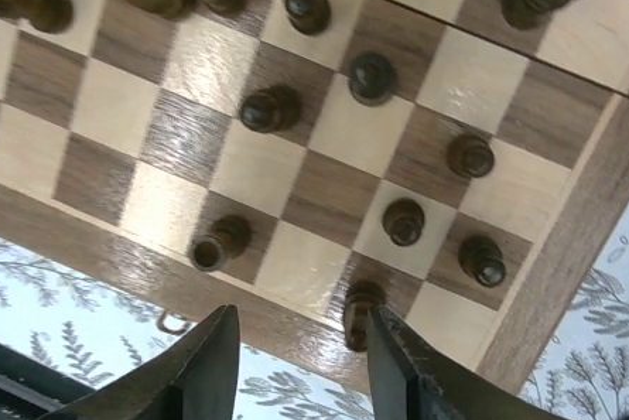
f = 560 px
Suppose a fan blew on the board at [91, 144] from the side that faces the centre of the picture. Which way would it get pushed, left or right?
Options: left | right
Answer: left
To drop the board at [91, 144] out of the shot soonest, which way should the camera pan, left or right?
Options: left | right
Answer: right
